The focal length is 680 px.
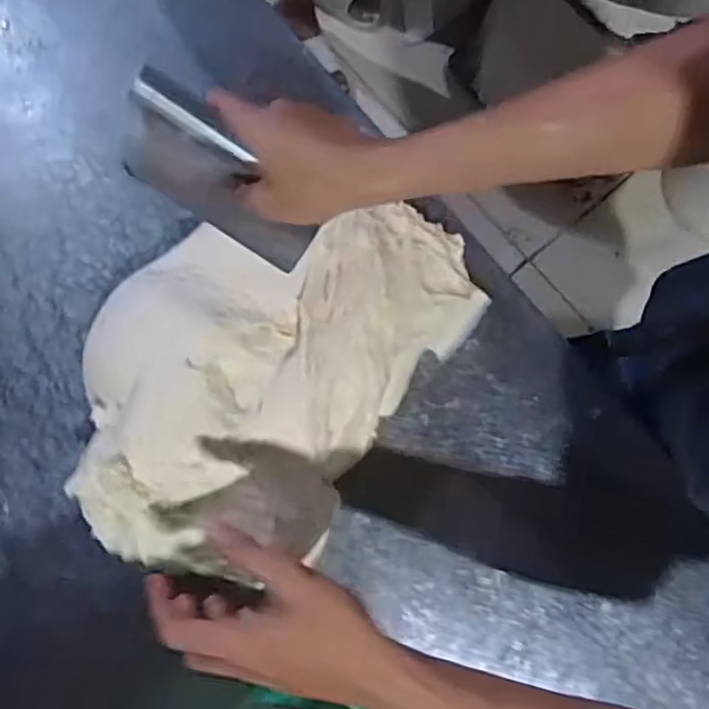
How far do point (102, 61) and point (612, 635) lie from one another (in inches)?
27.61

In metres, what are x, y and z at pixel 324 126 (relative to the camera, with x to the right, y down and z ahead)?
(-0.018, -0.140, 0.421)

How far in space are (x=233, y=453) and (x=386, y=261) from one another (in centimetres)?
19.3

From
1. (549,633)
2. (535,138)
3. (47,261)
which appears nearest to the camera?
(535,138)

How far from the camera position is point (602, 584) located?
592 mm

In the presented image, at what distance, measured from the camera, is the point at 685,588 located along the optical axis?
1.920ft

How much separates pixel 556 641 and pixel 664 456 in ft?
0.611

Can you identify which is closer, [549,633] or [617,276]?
[549,633]

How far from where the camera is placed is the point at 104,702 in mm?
589

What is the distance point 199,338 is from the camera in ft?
1.735

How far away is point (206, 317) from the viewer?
0.532 metres

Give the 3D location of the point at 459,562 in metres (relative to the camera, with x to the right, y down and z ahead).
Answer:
(0.091, 0.180, 0.590)

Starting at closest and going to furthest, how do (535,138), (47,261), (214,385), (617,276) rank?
(535,138) → (214,385) → (47,261) → (617,276)

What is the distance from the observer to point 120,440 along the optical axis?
52.9 centimetres

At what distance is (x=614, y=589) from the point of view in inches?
23.20

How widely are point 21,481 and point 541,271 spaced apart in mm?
1151

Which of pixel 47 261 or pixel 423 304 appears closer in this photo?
pixel 423 304

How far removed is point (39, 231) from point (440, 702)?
1.744 ft

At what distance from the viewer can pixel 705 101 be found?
14.24 inches

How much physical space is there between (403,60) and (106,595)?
131.9cm

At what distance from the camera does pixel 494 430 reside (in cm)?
61.4

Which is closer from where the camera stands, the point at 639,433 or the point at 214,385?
the point at 214,385

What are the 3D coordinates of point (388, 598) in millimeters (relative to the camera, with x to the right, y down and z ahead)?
(29, 207, 580)
